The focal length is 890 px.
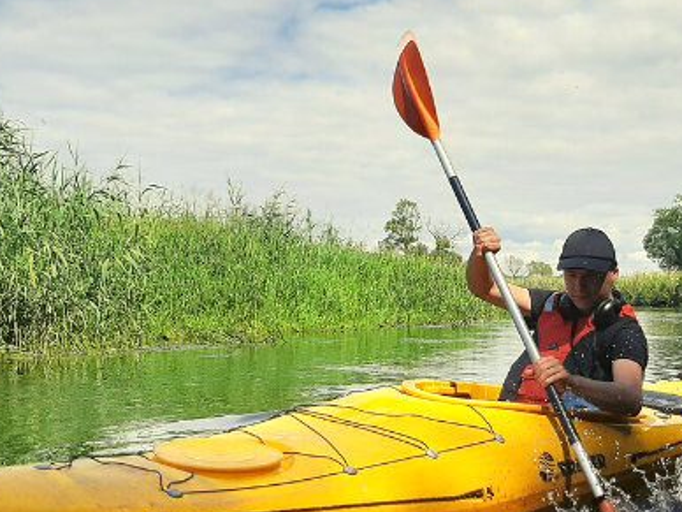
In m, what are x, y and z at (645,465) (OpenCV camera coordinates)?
(1.47, 1.01, 4.10)

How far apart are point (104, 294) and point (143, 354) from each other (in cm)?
75

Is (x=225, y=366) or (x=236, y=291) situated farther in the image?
(x=236, y=291)

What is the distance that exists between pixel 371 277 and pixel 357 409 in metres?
11.3

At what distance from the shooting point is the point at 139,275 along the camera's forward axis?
944cm

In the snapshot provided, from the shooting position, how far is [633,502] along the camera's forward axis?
3.62 metres

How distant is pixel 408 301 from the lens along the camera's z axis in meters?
15.7

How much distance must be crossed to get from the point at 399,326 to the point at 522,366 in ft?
36.6

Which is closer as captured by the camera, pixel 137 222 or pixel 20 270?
pixel 20 270

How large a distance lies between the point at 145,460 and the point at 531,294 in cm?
218

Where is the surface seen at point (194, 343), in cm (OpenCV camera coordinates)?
(-170, 104, 1059)

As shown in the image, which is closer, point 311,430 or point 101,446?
point 311,430

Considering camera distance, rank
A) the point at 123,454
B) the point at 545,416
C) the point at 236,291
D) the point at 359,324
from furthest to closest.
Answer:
the point at 359,324, the point at 236,291, the point at 545,416, the point at 123,454

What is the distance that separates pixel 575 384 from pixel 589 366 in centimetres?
29

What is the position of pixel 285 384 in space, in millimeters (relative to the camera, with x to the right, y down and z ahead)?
(-433, 1024, 7071)

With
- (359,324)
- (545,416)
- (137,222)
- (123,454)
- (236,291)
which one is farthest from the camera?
(359,324)

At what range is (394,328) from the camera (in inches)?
591

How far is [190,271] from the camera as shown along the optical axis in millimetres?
11099

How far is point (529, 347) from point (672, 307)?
33.6 meters

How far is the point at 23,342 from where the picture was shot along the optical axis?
27.7 feet

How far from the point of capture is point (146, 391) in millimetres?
6561

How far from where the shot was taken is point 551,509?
12.0ft

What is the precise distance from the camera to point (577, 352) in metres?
3.84
